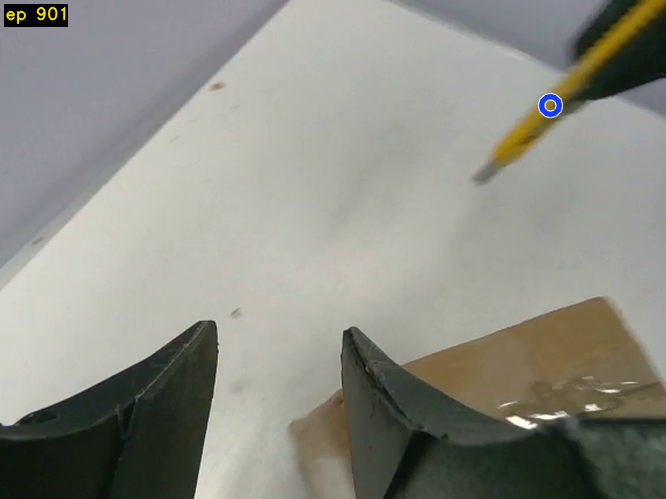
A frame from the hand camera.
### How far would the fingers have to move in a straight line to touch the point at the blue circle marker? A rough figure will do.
0.19 m

